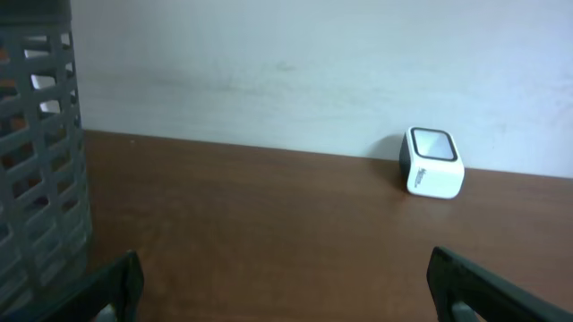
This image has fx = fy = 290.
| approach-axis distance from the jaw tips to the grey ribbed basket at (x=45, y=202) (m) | 0.129 |
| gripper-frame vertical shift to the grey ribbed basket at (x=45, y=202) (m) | 0.064 down |
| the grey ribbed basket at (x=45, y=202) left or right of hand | left |
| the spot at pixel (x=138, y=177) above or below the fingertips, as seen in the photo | above |
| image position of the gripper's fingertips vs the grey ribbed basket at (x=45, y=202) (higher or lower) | lower |
